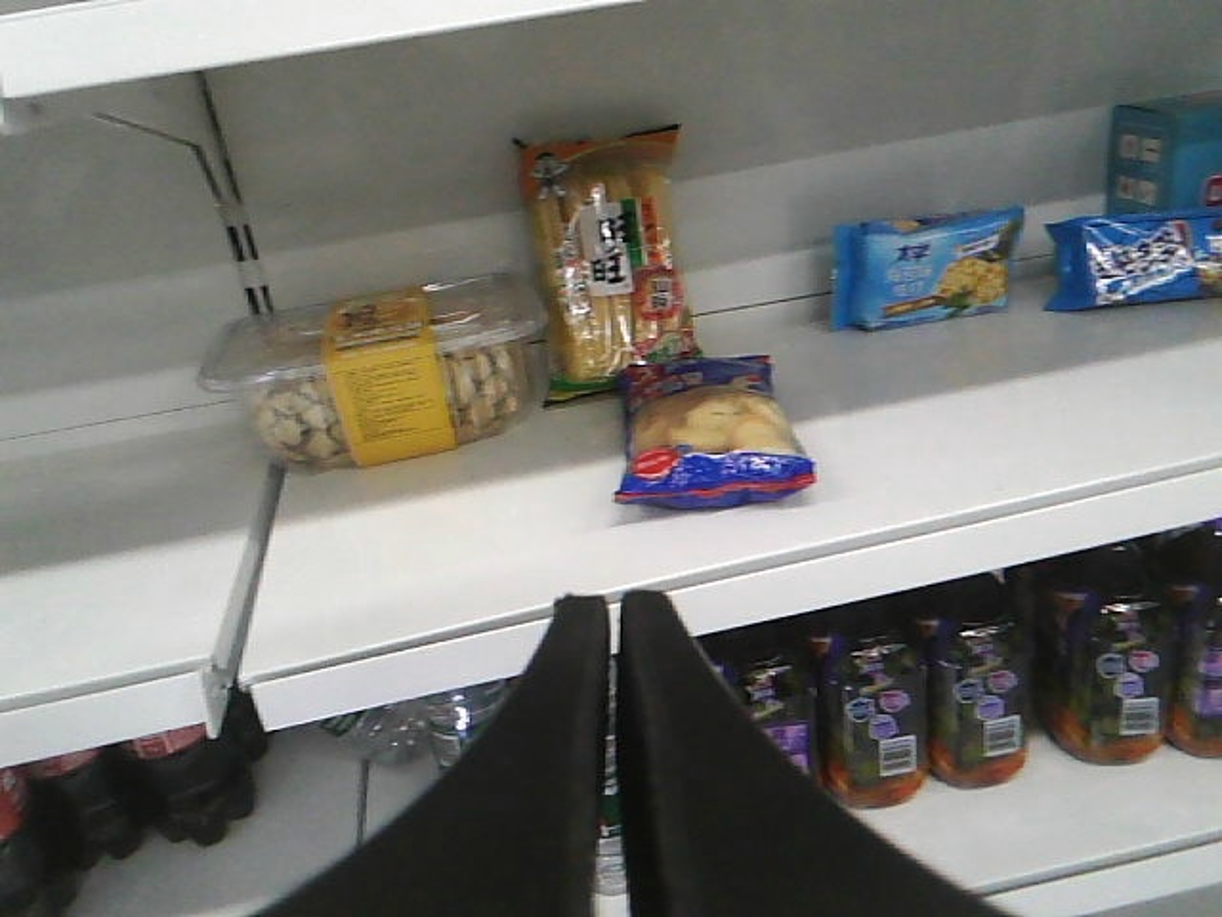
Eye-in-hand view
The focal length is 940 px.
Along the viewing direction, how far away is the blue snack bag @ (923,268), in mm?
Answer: roughly 767 millimetres
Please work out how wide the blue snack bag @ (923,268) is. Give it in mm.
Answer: roughly 85 millimetres
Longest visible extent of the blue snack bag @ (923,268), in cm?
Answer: roughly 14.4 centimetres
